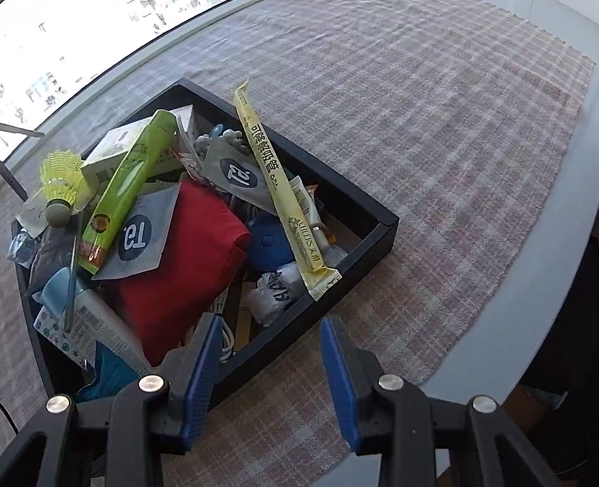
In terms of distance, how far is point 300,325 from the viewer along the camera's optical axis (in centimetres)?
22.6

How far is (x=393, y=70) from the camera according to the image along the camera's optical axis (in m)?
0.396

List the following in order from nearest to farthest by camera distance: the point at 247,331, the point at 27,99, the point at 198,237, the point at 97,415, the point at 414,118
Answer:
the point at 97,415 < the point at 198,237 < the point at 247,331 < the point at 414,118 < the point at 27,99

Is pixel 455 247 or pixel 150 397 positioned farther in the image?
pixel 455 247

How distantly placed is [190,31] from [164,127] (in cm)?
47.9

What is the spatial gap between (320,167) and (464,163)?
164 millimetres

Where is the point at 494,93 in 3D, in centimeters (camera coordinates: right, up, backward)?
(27.4, 20.1, -35.3)

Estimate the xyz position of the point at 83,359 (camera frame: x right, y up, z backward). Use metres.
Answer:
(-0.193, -0.108, -0.232)

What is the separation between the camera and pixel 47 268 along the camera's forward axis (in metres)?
0.234

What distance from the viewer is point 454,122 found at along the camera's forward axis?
13.19 inches

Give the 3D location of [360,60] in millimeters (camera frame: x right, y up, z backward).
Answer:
(95, 268, -417)

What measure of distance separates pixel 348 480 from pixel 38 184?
599 millimetres

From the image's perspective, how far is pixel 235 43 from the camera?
502 mm

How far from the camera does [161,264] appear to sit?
20.4 centimetres

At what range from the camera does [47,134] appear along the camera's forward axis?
471 mm

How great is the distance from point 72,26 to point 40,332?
1.872 ft

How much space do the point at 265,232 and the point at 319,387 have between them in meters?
0.128

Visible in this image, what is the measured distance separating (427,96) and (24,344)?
0.596 metres

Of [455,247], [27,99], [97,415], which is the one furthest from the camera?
[27,99]

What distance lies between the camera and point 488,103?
34.4 cm

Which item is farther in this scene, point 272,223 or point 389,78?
point 389,78

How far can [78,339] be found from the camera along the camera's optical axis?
0.642 ft

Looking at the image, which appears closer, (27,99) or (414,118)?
(414,118)
